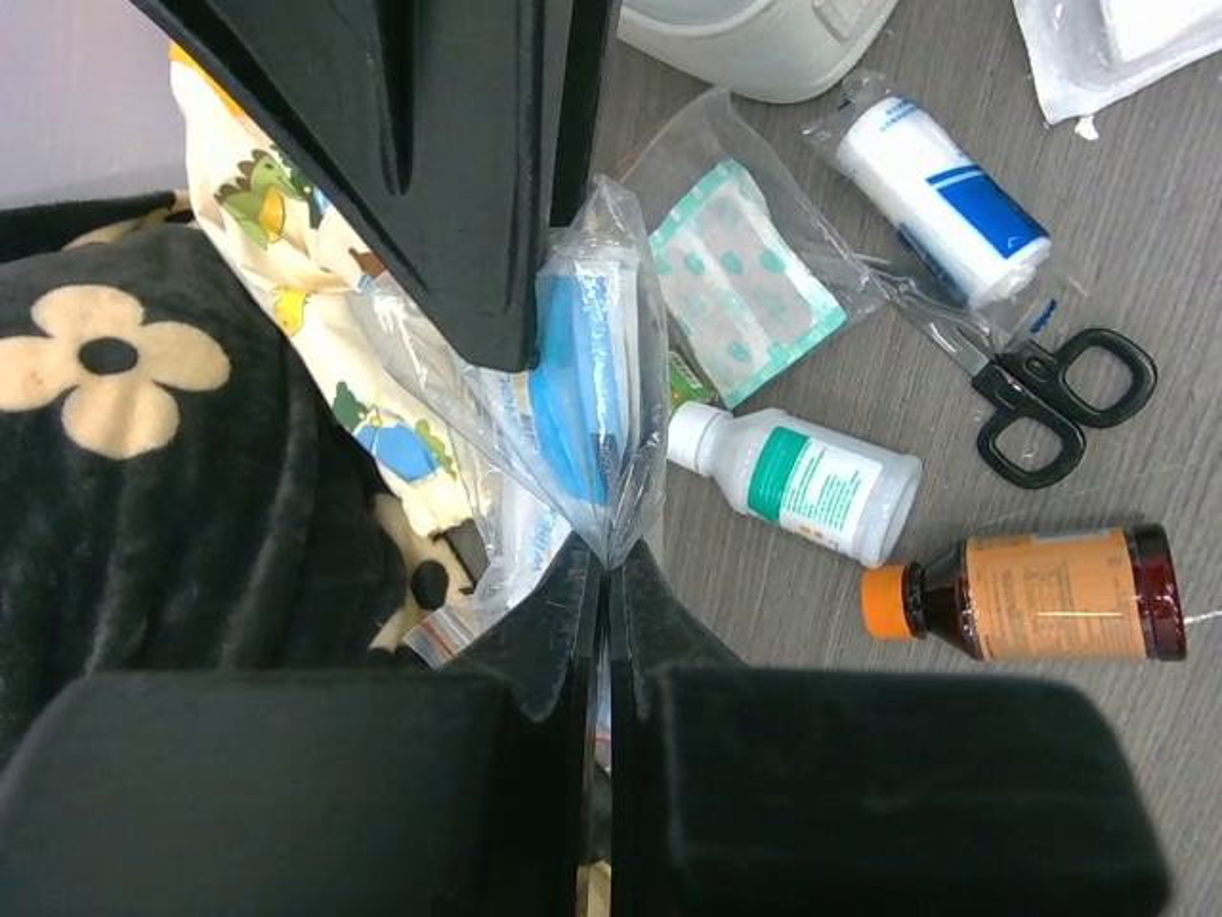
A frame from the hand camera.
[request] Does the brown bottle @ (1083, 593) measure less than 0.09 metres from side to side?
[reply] Yes
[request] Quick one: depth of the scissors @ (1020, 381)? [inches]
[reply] Roughly 10.8 inches
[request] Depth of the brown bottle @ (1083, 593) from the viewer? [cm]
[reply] Roughly 23.7 centimetres
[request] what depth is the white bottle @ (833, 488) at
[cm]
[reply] Roughly 27.6 centimetres
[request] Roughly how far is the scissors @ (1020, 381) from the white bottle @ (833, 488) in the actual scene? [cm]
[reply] Roughly 8.0 centimetres
